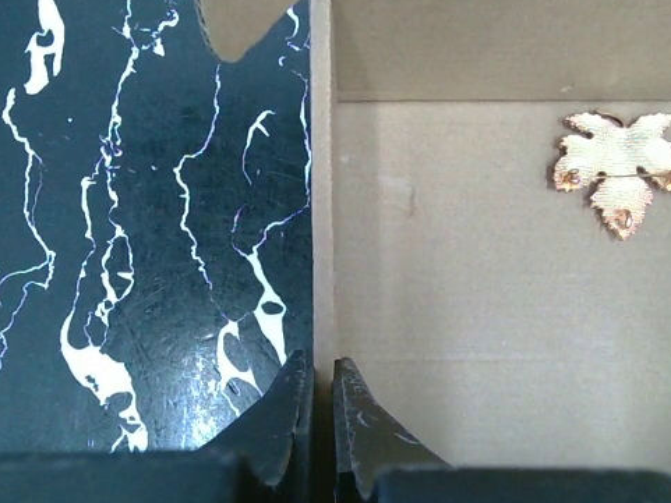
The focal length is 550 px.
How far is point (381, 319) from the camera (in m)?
0.183
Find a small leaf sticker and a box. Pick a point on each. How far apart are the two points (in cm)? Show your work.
Small leaf sticker: at (617, 158), depth: about 18.2 cm
Box: at (523, 336), depth: about 18.1 cm
Difference in the image plane: about 6.8 cm
Depth difference = 18.2 - 18.1 = 0.1 cm
Distance = sqrt(difference in the image plane^2 + depth difference^2) = sqrt(6.8^2 + 0.1^2) = 6.8 cm
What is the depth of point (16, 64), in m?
0.196
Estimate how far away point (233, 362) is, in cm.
18.7
